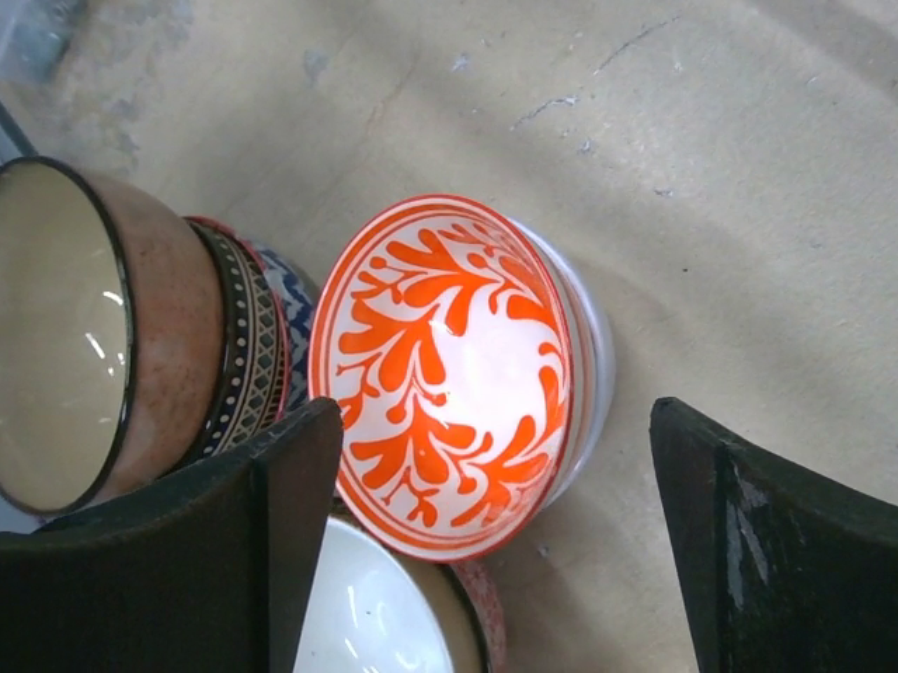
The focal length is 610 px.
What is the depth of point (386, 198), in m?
0.282
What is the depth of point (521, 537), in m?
0.262
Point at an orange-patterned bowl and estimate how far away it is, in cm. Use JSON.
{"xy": [444, 354], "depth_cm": 24.0}
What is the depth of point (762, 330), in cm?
21.3
